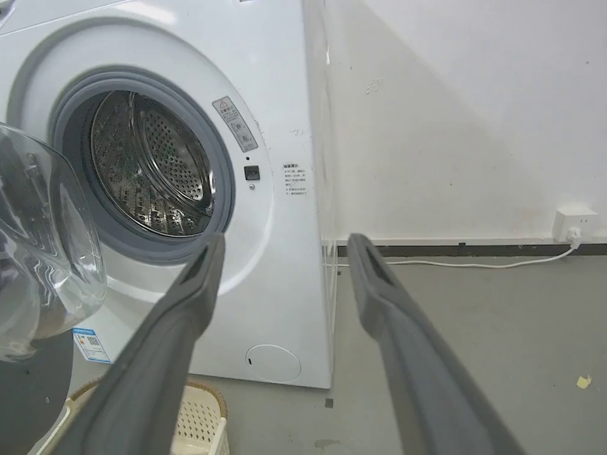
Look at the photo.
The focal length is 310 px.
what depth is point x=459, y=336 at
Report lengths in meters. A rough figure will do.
0.77
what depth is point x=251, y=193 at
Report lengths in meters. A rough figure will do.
0.48
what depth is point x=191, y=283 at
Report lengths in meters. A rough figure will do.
0.09
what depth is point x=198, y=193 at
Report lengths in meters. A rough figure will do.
0.91
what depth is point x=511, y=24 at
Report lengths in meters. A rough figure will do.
0.77
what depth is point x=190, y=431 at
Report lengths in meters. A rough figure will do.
0.56
